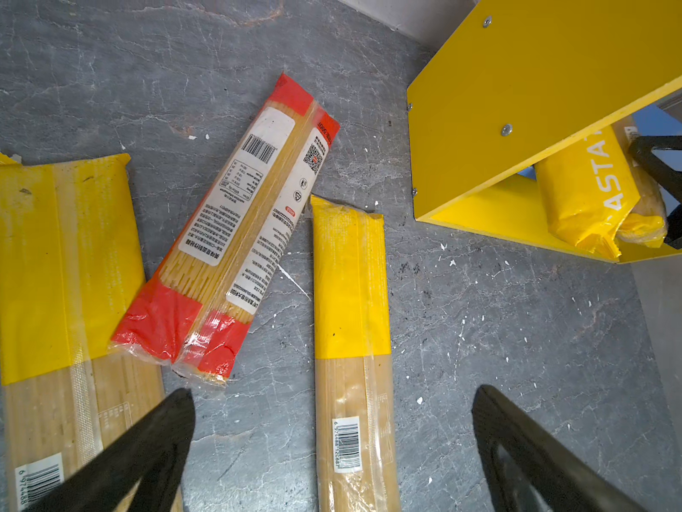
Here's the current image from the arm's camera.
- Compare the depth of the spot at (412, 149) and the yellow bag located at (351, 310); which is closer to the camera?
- the yellow bag located at (351, 310)
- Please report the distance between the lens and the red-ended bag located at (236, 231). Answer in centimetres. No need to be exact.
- 25 centimetres
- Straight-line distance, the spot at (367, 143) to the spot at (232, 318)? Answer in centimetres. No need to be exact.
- 26 centimetres
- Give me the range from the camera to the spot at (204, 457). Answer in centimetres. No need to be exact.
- 23 centimetres
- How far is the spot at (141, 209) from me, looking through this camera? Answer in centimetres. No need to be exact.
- 25 centimetres
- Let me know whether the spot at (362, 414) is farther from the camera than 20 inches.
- no
